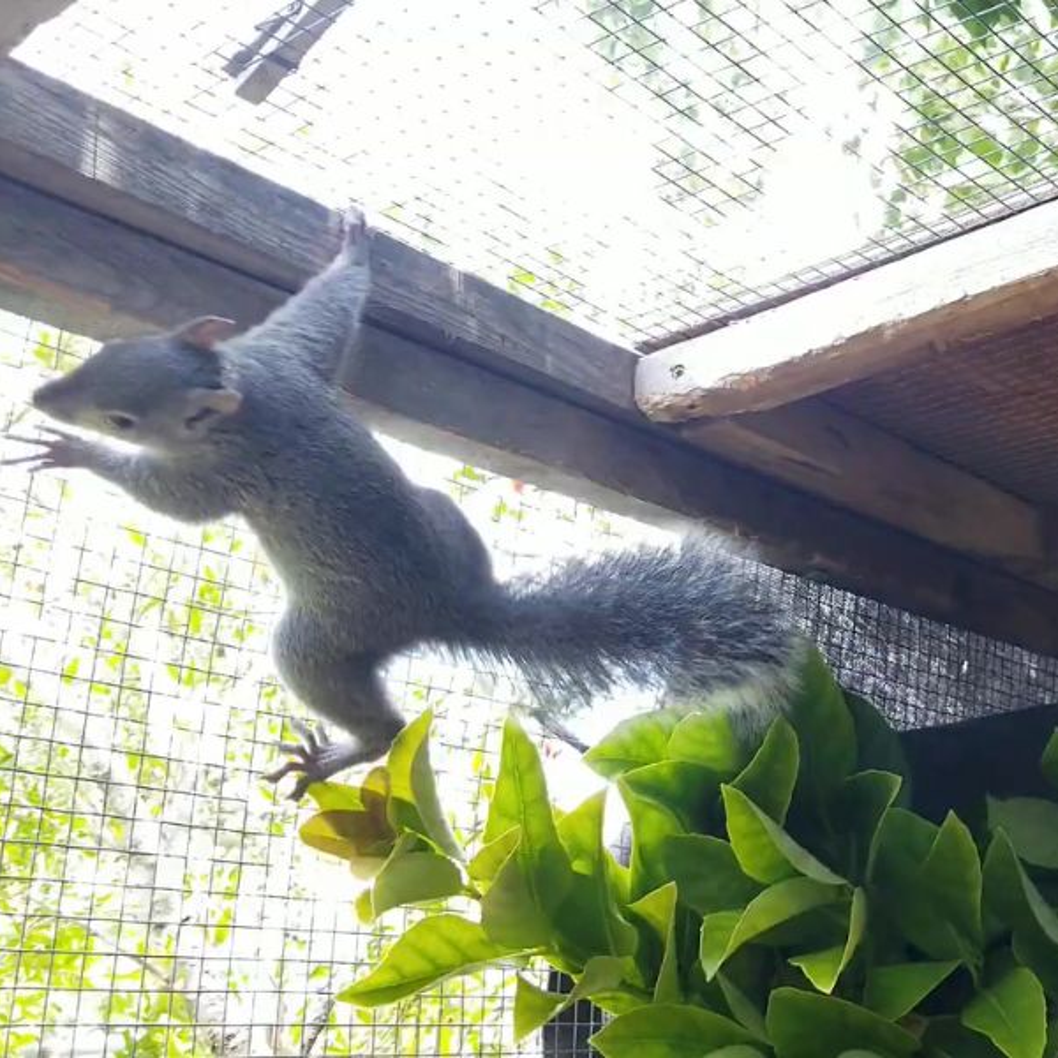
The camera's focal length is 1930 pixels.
Q1. From end to end, how long is the green leaf at (533, 852)?
A1. 0.107 m.

Q2. So how far away from us is the green leaf at (533, 852) in this picture?
A2. 0.901 m.

Q3. Depth to the squirrel at (387, 533), please.
A3. 0.860 m.

